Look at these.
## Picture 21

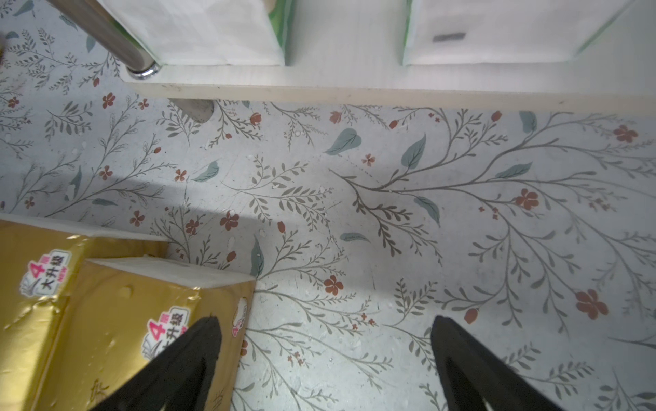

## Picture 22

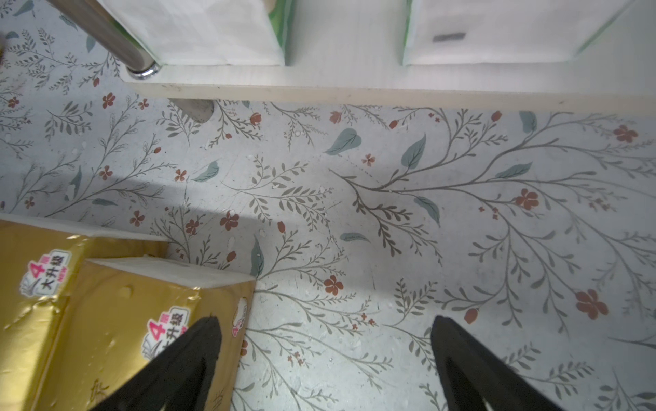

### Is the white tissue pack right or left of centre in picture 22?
left

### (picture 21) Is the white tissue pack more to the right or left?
left

